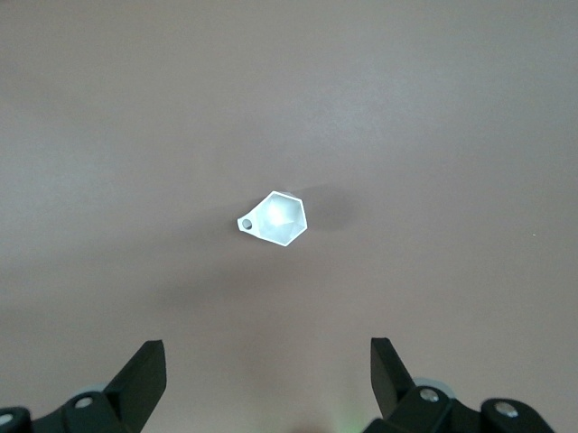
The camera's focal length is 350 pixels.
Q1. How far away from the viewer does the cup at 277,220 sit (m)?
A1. 0.622

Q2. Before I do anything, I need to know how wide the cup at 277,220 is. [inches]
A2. 4.0

